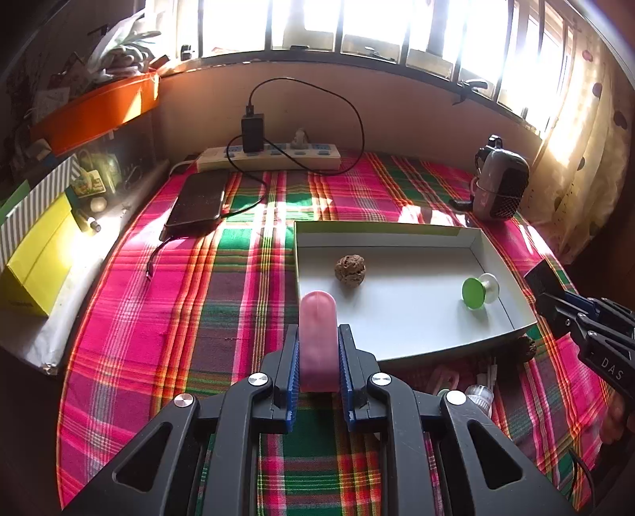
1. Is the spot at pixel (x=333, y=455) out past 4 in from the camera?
Yes.
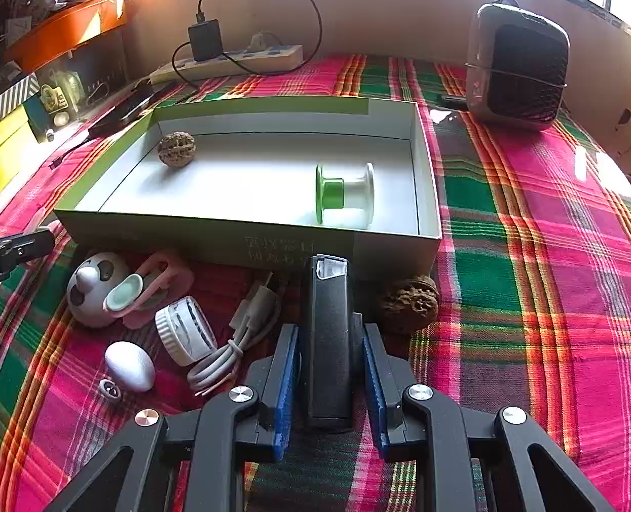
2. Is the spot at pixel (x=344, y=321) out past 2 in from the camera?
Yes.
